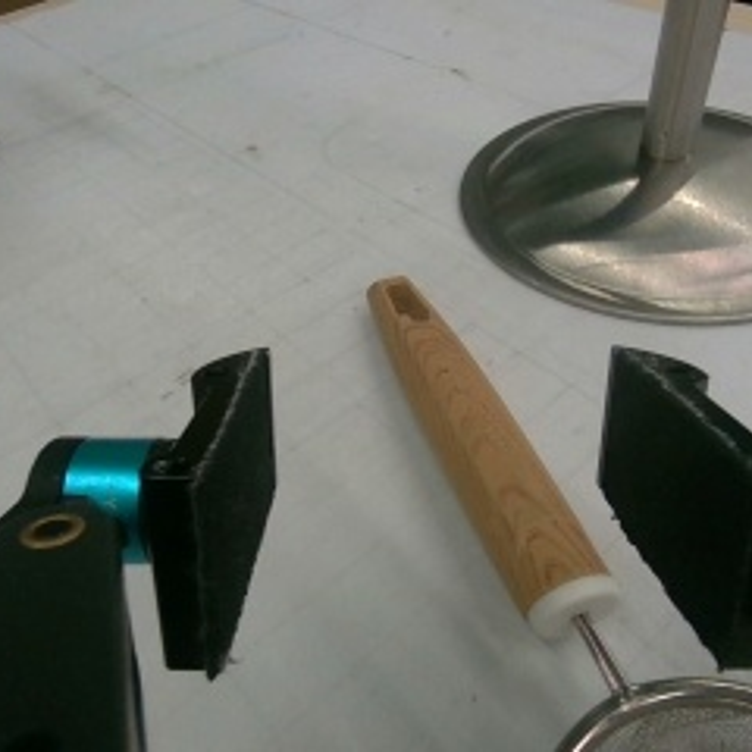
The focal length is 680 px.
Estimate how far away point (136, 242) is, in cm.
27.3
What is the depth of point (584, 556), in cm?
14.2
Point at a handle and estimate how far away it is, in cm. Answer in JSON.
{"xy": [543, 553], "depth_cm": 14.3}
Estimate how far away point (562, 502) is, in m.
0.154
